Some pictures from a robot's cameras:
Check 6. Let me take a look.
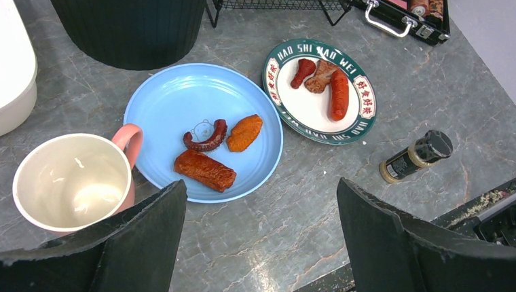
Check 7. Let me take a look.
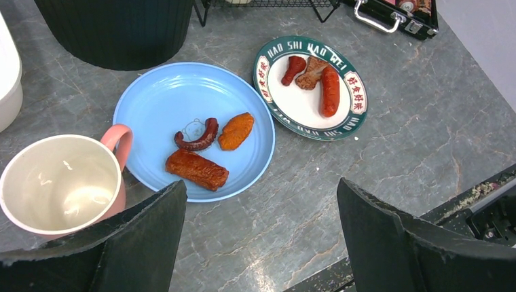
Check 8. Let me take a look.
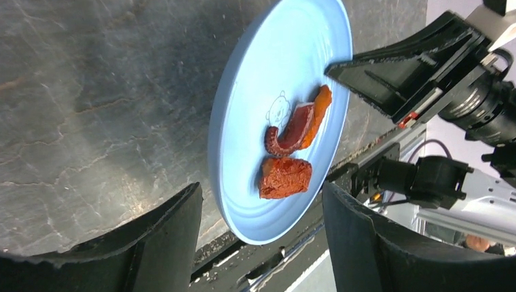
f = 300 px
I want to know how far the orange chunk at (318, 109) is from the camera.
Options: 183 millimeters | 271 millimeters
271 millimeters
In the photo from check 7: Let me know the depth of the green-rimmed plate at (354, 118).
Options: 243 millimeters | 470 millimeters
470 millimeters
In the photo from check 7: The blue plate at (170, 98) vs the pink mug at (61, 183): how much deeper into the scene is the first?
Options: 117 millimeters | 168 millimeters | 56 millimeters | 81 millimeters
117 millimeters
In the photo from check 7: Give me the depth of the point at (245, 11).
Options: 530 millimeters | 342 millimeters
530 millimeters
